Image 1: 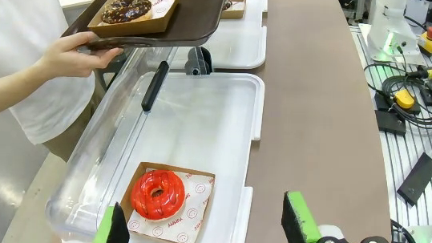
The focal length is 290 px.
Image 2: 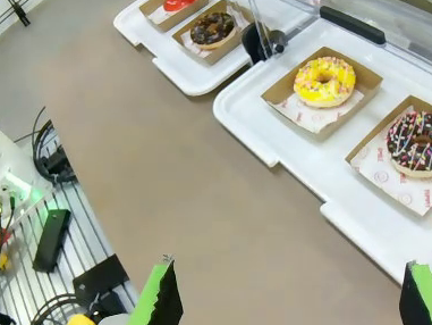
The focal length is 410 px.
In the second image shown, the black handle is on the right.
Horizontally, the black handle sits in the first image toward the left.
